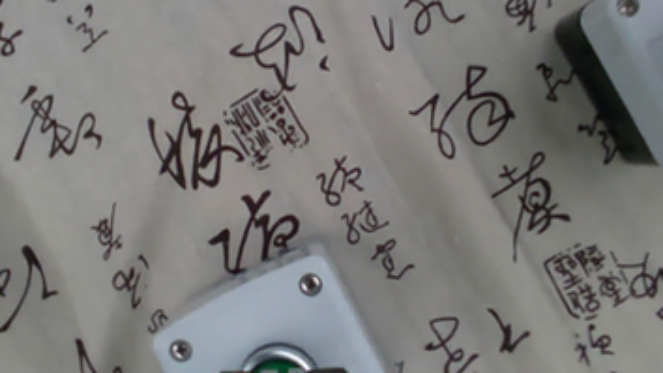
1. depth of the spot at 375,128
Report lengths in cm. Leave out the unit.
36.9
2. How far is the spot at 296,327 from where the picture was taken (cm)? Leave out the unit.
30.1
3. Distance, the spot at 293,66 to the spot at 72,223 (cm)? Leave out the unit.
11.9
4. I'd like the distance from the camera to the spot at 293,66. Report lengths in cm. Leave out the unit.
36.7
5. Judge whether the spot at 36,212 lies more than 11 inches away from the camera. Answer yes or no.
Yes
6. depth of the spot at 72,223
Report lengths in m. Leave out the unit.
0.367
